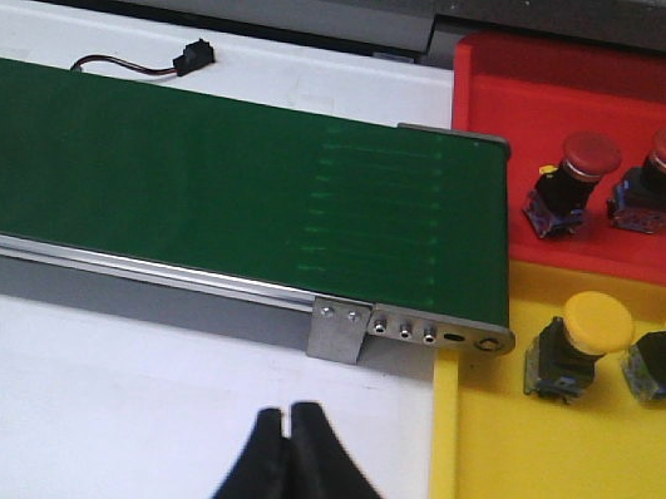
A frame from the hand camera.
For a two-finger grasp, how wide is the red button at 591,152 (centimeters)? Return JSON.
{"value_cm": 3.5}
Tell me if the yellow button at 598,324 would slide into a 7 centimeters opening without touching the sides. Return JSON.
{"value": true}
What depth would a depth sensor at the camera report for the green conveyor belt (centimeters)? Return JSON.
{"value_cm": 38.7}
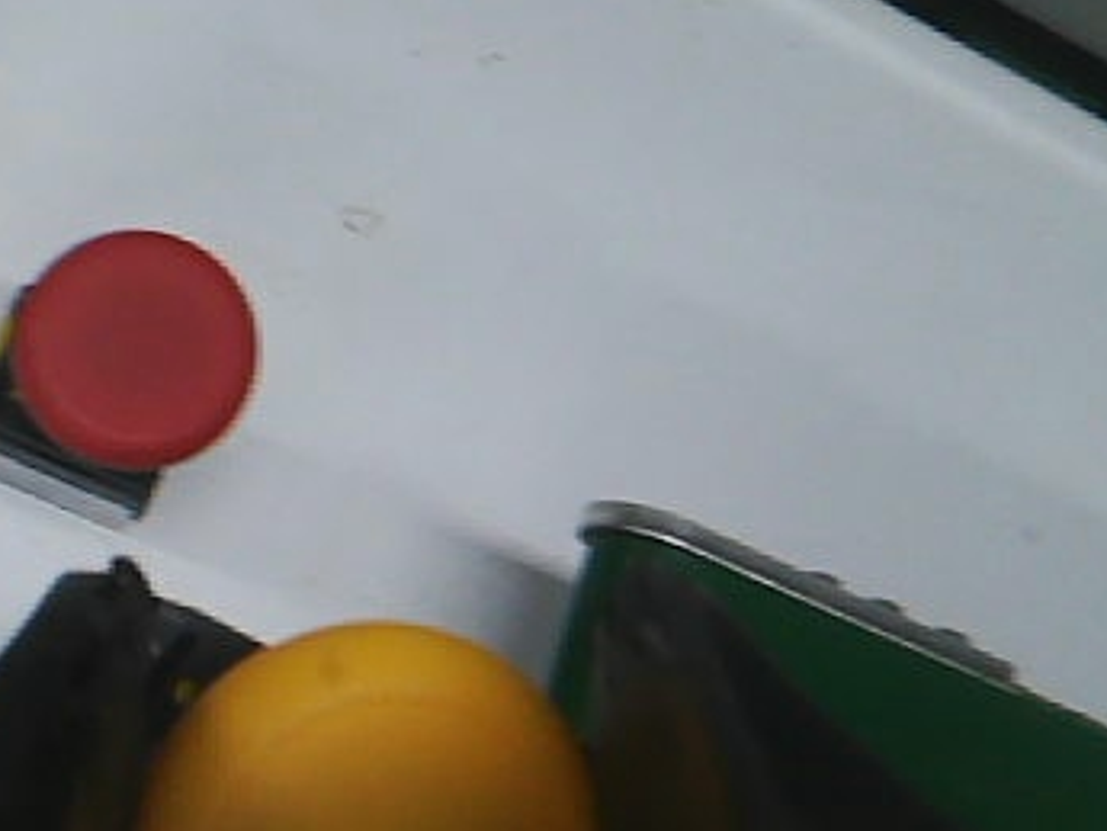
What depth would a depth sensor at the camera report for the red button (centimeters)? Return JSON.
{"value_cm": 24.3}
